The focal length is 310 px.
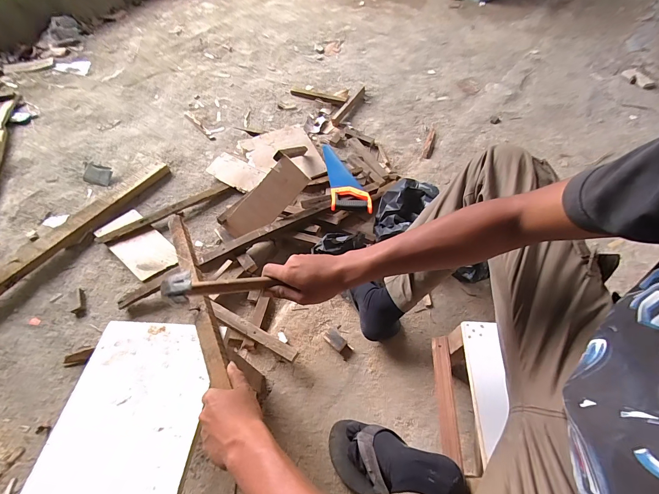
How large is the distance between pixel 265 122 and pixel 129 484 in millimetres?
1201

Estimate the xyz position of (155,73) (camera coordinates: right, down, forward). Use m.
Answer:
(-0.841, -0.842, 1.500)

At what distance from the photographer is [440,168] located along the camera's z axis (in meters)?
1.097

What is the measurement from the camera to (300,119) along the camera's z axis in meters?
1.275

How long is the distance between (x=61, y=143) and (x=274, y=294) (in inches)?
53.39

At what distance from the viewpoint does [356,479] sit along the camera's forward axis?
1.979ft

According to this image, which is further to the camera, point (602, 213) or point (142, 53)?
point (142, 53)

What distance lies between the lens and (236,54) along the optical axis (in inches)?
63.14

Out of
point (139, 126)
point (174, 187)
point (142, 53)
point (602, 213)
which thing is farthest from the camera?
point (142, 53)

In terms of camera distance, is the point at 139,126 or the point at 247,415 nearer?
the point at 247,415

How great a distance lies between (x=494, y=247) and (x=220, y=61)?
1.685 metres

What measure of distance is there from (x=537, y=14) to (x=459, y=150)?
4.339 ft

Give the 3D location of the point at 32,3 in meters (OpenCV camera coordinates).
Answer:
(-1.500, -1.229, 1.574)

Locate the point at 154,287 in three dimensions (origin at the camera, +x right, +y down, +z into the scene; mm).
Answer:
(-471, 111, 832)

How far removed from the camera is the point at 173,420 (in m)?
0.458

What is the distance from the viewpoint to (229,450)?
1.150ft

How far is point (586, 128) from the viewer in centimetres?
120.2

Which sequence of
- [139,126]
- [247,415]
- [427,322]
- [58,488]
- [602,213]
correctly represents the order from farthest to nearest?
[139,126], [427,322], [58,488], [247,415], [602,213]

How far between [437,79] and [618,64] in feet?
2.989

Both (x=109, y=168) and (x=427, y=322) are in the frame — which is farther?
(x=109, y=168)

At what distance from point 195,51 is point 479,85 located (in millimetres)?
1438

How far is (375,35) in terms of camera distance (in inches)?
65.72

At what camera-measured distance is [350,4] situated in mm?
1873
